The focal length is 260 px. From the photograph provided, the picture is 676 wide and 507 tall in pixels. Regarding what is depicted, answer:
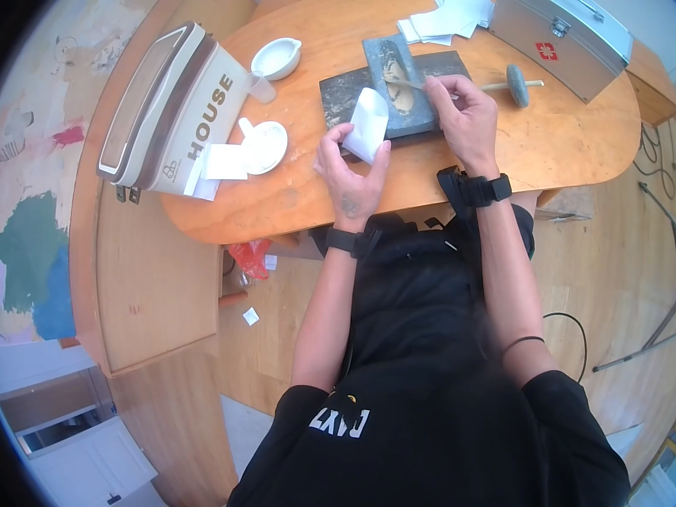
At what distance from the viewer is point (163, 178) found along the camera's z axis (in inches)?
13.32

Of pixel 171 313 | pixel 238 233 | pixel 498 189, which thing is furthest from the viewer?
pixel 171 313

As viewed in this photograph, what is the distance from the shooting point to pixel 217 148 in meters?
0.415

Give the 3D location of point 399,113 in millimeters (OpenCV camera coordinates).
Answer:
(69, -166, 269)

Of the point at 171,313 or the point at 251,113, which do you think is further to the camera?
the point at 171,313

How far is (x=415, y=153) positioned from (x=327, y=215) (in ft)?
0.524

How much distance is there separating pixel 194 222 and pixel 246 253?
45.4cm

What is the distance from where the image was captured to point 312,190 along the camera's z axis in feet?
1.296

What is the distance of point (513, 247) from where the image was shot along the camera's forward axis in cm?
24.9

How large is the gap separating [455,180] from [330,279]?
0.202 meters

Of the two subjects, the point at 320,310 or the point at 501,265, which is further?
the point at 320,310

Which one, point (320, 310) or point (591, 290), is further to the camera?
point (591, 290)

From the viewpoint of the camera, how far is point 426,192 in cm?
34.2

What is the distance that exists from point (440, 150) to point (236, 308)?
1180mm

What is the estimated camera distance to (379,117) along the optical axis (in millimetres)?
267

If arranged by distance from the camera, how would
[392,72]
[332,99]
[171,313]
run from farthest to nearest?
[171,313], [332,99], [392,72]

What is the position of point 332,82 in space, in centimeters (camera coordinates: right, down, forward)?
(-1.5, -26.6, 34.5)

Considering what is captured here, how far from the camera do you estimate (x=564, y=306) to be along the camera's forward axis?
78.2 centimetres

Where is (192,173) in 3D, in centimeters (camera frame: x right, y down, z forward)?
(-25.5, -13.6, 38.8)

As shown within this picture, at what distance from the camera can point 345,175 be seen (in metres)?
0.300

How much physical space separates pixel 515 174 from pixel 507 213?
0.111 meters

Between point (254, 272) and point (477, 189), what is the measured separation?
2.726ft

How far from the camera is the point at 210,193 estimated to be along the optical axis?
44.1 centimetres
